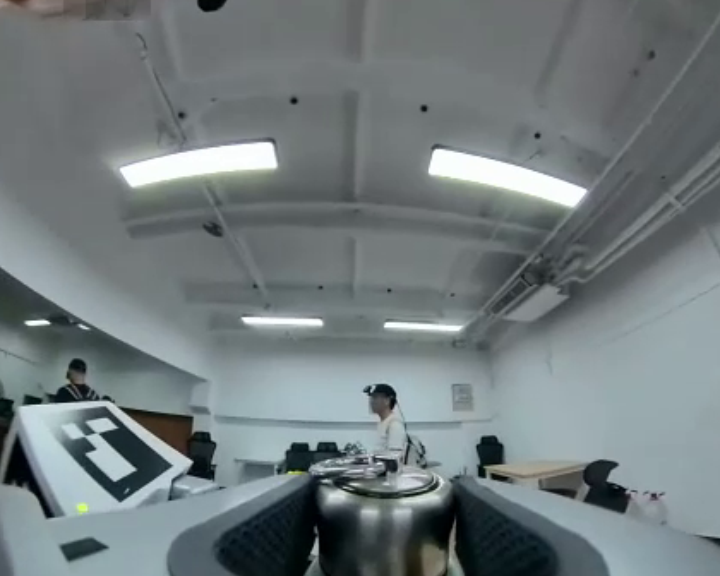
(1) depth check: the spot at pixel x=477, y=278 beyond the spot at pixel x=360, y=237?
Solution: Yes.
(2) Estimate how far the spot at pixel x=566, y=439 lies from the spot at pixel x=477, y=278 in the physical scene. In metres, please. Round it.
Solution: ~2.7 metres.
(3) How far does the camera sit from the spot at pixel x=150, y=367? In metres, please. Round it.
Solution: ~4.5 metres.
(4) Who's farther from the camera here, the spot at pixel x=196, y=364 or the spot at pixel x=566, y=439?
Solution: The spot at pixel x=196, y=364.
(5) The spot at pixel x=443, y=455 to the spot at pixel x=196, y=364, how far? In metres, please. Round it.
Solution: ~4.8 metres.
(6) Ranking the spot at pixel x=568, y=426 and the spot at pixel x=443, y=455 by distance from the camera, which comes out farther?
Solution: The spot at pixel x=443, y=455.
